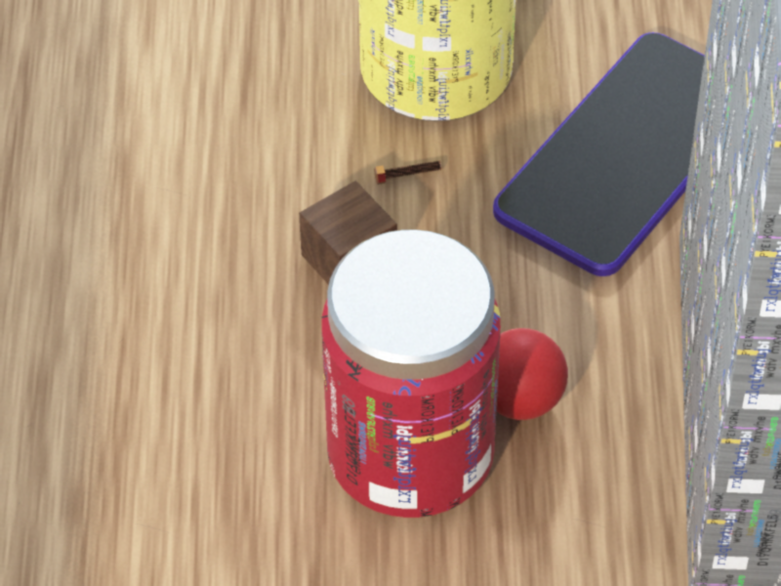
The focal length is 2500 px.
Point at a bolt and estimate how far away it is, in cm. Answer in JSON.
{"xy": [404, 171], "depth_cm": 117.7}
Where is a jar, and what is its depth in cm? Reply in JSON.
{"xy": [410, 372], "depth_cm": 98.0}
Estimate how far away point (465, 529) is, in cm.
106.3
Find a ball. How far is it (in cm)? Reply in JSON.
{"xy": [529, 374], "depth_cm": 106.8}
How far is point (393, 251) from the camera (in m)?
1.006
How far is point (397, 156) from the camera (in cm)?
118.9
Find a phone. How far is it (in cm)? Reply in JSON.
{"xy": [611, 160], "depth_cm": 117.6}
